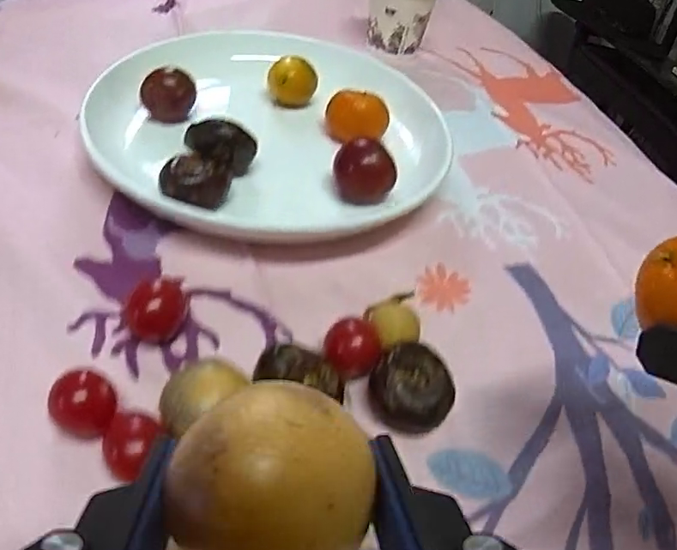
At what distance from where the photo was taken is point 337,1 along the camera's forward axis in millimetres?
567

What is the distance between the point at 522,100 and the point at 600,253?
0.635ft

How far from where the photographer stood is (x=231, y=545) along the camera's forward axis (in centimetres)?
8.5

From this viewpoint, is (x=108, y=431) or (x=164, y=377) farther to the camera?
(x=164, y=377)

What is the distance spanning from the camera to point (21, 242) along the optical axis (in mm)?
264

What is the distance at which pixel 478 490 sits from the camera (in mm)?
228

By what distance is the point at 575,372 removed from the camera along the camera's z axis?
0.941ft

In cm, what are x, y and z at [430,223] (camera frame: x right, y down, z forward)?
(6.1, -3.4, 34.7)

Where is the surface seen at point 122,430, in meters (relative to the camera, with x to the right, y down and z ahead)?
(-0.085, 0.062, 0.190)

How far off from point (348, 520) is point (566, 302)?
10.77 inches

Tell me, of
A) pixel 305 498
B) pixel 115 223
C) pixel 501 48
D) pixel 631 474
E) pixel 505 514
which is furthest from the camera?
pixel 501 48

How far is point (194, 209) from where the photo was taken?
261 mm

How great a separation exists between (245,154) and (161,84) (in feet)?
0.288

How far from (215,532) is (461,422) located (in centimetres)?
18.8

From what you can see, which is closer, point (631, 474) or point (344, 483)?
point (344, 483)

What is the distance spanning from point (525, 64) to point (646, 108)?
0.742m

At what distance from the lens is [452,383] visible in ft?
0.791

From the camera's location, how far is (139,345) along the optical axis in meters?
0.241

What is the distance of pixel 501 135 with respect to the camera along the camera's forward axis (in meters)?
0.429

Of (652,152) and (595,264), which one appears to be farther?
(652,152)

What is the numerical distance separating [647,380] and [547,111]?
283 millimetres

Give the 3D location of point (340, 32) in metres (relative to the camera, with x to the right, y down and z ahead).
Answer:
(0.008, -0.254, 0.512)

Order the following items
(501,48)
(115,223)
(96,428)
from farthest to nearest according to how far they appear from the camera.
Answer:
(501,48), (115,223), (96,428)
